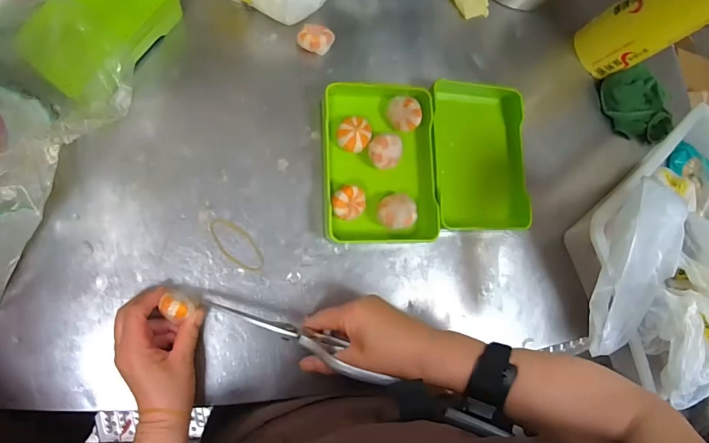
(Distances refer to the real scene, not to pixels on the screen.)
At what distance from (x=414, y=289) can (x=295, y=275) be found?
0.131 metres

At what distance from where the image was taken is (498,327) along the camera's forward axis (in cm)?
54.1

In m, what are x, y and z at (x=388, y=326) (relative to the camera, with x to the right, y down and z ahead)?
(0.031, 0.091, 0.404)

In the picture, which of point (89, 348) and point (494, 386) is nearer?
point (494, 386)

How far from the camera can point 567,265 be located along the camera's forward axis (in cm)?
56.6

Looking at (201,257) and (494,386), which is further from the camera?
(201,257)

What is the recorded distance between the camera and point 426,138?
507mm

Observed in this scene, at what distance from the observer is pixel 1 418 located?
0.414m

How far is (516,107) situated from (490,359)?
31.3cm

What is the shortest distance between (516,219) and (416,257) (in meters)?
0.137

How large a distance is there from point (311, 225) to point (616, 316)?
12.70 inches

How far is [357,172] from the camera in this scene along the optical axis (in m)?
0.504

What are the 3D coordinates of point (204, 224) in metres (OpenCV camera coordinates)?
(-0.153, 0.003, 0.467)

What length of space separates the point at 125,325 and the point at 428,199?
1.092 ft

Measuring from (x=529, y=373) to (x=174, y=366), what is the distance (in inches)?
12.21

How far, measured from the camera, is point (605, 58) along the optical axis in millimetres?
568

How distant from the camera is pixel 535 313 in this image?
21.57 inches

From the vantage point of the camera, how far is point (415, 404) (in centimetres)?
33.1

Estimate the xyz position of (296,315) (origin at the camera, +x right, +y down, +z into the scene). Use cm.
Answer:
(-5.9, 9.8, 47.8)

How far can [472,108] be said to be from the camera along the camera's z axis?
1.785 feet
